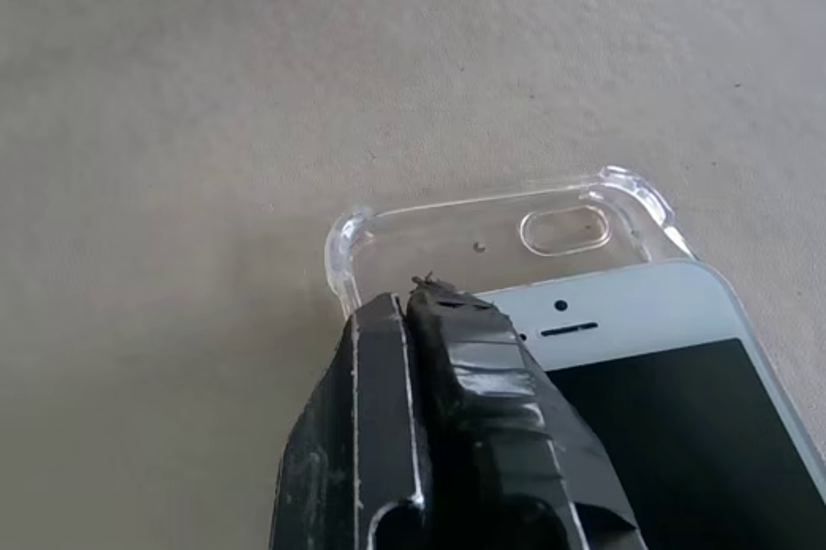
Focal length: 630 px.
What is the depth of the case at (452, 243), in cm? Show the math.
Actual size ≈ 6.4 cm
Endpoints: (326, 265), (670, 207)
Size in pixels = sqrt((670 - 326)^2 + (265 - 207)^2) = 349 px
Distance = focal length * actual size / size in pixels = 630 * 6.4 / 349 = 11.6 cm
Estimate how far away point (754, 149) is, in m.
0.118
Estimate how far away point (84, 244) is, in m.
0.118
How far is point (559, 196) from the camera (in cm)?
11.7
